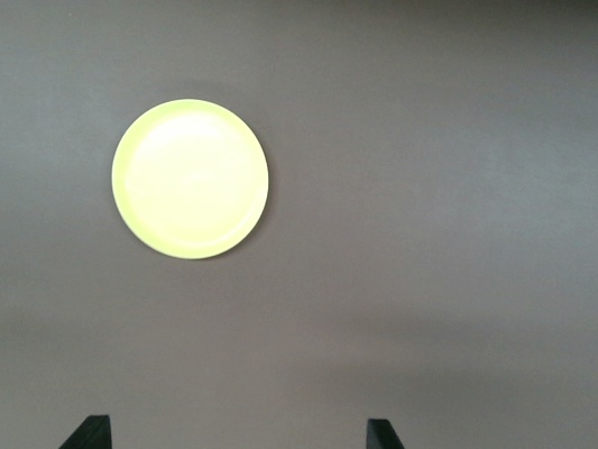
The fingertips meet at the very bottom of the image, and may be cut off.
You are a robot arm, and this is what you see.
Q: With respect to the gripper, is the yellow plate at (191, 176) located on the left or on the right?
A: Left.
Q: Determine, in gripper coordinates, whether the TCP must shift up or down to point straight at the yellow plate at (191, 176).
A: Up.
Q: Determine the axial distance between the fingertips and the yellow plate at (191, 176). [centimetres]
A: 38.1 centimetres.
